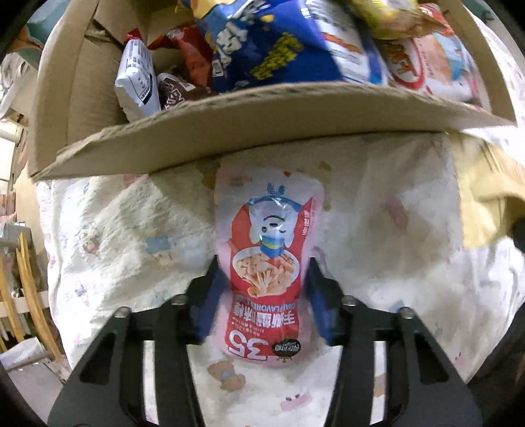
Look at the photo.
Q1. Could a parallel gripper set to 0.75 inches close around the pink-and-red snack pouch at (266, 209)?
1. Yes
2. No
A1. 2

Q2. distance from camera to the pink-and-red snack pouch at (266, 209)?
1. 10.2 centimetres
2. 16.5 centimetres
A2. 1

